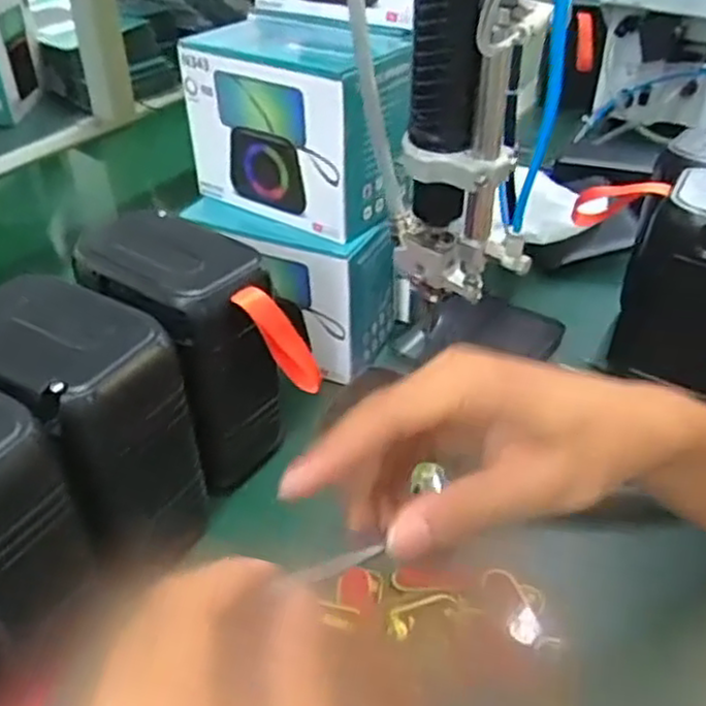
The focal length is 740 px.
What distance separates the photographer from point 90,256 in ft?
1.44

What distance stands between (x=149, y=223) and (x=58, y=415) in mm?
160

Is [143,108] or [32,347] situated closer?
[32,347]

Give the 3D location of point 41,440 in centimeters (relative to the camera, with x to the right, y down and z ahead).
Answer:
(-13.6, 3.8, 32.3)

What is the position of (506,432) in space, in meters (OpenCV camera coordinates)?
(0.062, 0.032, 0.296)

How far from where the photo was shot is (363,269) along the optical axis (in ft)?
1.70

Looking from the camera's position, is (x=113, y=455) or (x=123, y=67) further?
(x=123, y=67)

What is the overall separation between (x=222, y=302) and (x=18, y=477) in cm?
14.1

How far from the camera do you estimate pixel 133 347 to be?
36.8cm

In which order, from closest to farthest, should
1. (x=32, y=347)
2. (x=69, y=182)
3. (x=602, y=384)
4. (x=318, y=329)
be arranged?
1. (x=602, y=384)
2. (x=32, y=347)
3. (x=318, y=329)
4. (x=69, y=182)

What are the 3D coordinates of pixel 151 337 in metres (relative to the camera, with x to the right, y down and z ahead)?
(-0.101, -0.008, 0.369)

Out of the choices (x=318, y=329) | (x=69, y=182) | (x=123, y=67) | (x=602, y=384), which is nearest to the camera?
(x=602, y=384)

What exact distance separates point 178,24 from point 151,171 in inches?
10.53

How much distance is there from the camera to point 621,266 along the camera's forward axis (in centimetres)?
67.3

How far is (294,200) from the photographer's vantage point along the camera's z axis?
51.2 cm

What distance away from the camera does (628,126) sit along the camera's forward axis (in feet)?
3.15

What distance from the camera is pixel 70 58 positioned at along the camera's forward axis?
40.37 inches

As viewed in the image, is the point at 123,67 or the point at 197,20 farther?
the point at 197,20

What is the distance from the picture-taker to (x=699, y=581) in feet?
1.40

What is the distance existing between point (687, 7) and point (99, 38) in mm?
711

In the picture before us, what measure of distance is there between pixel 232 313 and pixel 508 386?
0.17 metres

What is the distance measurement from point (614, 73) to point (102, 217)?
0.75 metres

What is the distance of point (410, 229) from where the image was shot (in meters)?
0.40
